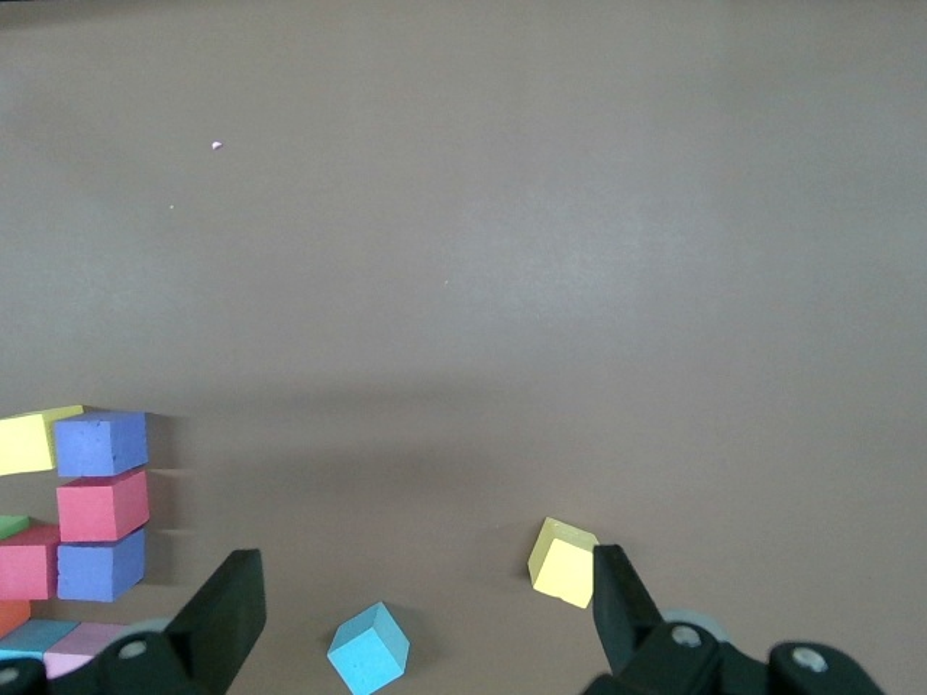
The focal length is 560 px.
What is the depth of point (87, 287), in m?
0.627
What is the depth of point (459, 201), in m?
0.610
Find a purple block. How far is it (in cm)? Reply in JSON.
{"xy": [97, 445], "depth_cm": 57.5}
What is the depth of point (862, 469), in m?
0.618
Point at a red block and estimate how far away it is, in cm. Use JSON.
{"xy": [26, 553], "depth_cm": 58.6}
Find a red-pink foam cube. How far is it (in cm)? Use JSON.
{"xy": [97, 507], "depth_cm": 58.1}
